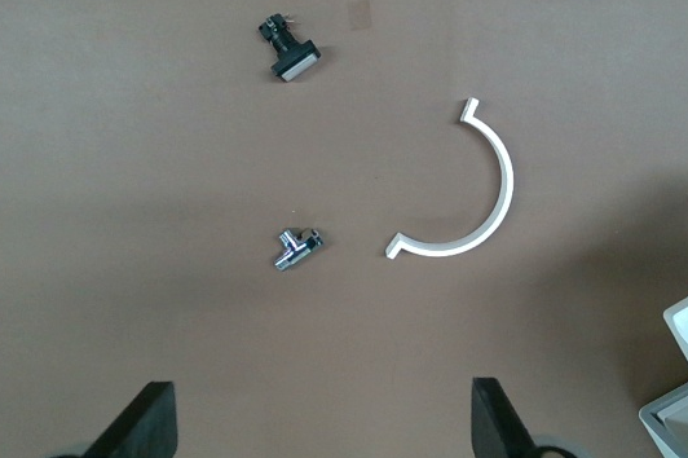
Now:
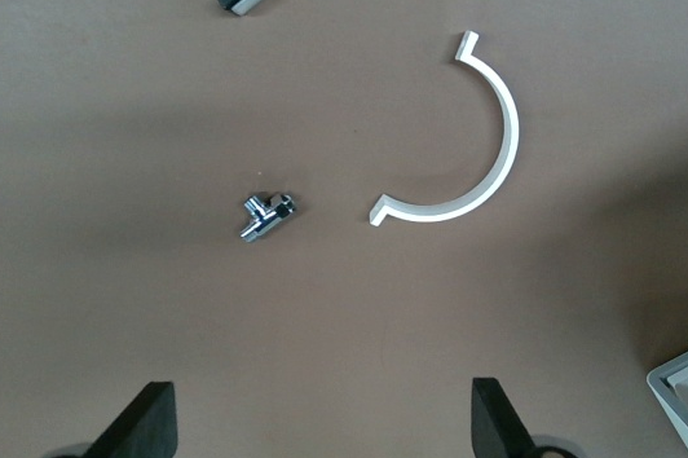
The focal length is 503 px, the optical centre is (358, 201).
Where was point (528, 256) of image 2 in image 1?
[524, 292]
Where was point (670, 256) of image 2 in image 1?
[652, 296]
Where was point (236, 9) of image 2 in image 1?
[284, 76]
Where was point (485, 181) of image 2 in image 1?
[486, 223]
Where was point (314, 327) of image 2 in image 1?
[334, 353]
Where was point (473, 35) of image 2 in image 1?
[475, 101]
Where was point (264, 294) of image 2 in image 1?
[291, 319]
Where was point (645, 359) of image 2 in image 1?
[637, 395]
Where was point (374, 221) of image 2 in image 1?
[390, 255]
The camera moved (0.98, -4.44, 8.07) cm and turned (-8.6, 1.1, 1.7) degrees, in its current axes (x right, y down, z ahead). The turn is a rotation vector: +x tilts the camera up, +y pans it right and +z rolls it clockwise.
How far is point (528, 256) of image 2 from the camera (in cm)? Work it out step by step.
In image 1: (524, 292)
Lens distortion: small
Corrected for the turn = (524, 292) rotated by (8.6, -1.1, -1.7) degrees = (512, 211)
Disparity in y = 211 - 256 = -45 px
Pixels from centre = 211 - 201 = 10 px
Depth = (focal length * move down - pixels from centre * move ahead) / disparity = (503 * (-4.44) - 10 * 8.07) / (-45) = (-2233.32 - 80.7) / (-45) = -2314.02 / (-45) = 51.4 cm
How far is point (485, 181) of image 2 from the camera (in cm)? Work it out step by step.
In image 1: (486, 223)
Lens distortion: small
Corrected for the turn = (486, 223) rotated by (8.6, -1.1, -1.7) degrees = (476, 144)
Disparity in y = 144 - 181 = -37 px
Pixels from centre = 144 - 201 = -57 px
Depth = (focal length * move down - pixels from centre * move ahead) / disparity = (503 * (-4.44) - (-57) * 8.07) / (-37) = (-2233.32 - (-459.99)) / (-37) = -1773.33 / (-37) = 47.9 cm
